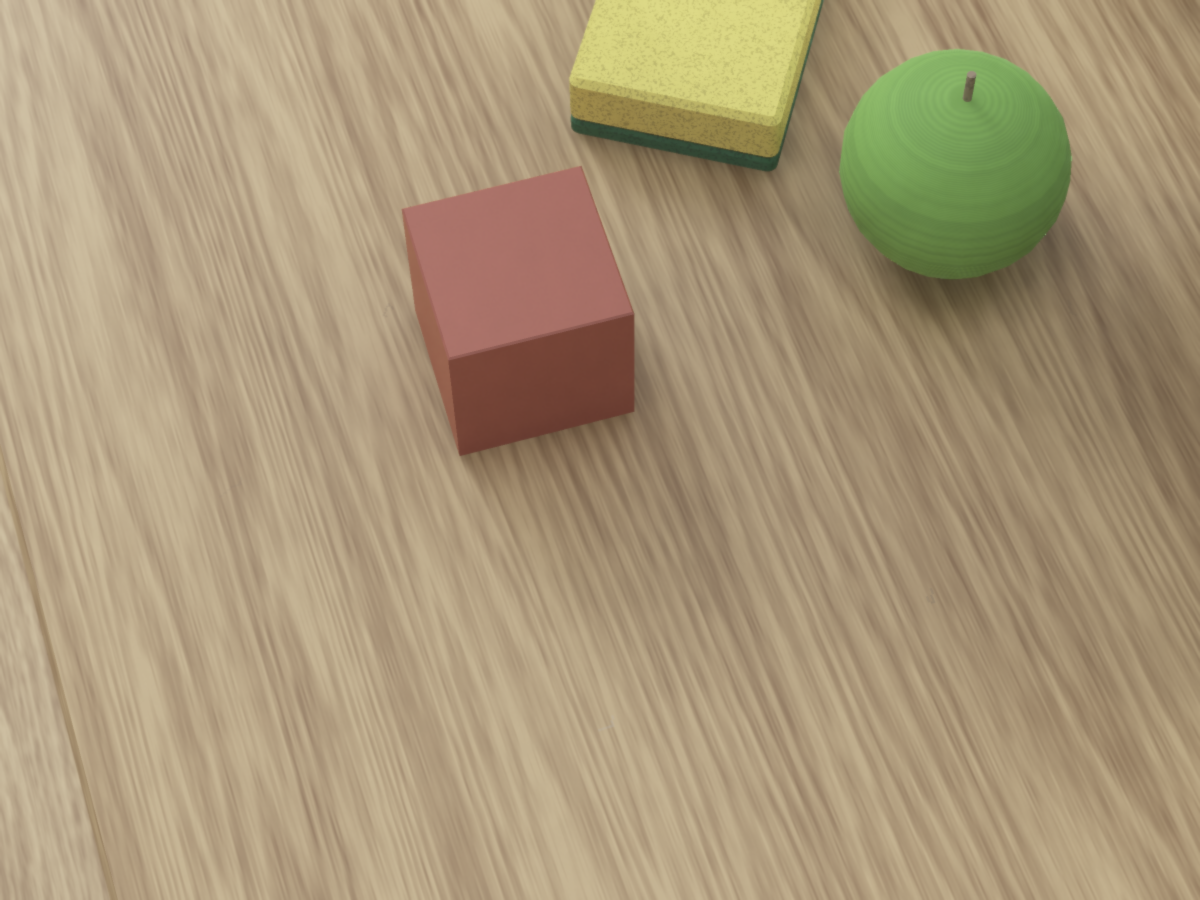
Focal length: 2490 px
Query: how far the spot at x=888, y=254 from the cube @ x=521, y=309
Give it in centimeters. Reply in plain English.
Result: Somewhere around 11.1 centimetres.
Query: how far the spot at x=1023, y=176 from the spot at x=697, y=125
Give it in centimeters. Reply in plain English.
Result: Somewhere around 10.2 centimetres.
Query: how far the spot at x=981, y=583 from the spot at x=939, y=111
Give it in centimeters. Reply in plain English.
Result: Somewhere around 12.7 centimetres.
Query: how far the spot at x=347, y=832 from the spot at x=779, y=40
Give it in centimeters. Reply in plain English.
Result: Somewhere around 26.3 centimetres.
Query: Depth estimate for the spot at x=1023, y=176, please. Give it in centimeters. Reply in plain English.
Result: Its depth is about 66.8 centimetres.
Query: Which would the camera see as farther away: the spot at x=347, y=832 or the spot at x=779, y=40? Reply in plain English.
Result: The spot at x=779, y=40, I'd say.
